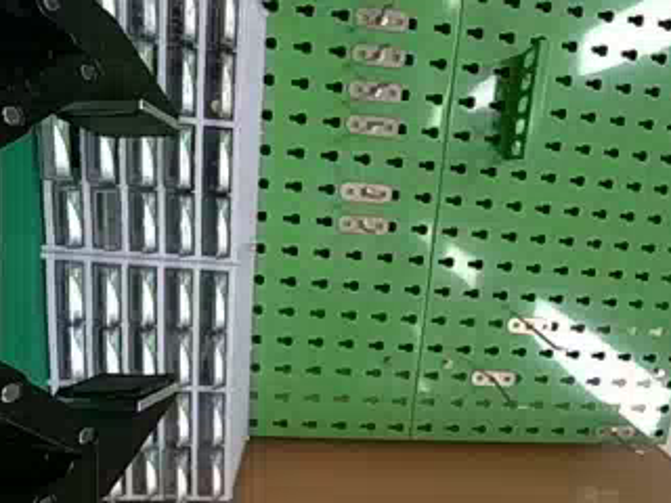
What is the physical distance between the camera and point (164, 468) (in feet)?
2.169

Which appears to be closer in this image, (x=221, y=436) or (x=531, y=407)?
(x=221, y=436)

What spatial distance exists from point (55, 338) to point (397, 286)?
1.675 feet

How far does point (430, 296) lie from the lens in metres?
0.810

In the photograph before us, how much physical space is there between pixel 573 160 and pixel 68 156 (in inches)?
30.10

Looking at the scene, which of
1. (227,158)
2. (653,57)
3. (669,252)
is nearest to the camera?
(227,158)

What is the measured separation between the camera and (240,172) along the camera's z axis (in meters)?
0.626

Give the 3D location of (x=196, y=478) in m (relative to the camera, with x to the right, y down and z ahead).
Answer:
(-0.197, 0.325, 0.660)

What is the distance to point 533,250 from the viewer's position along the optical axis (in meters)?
0.794

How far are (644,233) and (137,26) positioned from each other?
2.874 ft

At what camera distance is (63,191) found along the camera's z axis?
597 millimetres

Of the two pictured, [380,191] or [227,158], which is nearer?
[227,158]

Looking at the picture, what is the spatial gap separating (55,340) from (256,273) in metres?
0.304

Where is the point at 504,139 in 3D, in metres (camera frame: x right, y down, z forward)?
(0.286, -0.190, 0.744)

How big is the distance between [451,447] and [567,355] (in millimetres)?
291

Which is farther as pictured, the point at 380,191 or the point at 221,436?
the point at 380,191

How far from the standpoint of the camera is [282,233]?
2.579ft

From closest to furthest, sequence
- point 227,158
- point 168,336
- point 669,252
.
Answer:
point 227,158, point 168,336, point 669,252

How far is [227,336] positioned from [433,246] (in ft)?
1.240

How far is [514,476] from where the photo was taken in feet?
2.591

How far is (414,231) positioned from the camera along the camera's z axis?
78.6cm

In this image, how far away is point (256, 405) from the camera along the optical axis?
848mm

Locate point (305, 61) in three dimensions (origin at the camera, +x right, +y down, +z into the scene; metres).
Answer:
(-0.047, -0.304, 0.733)
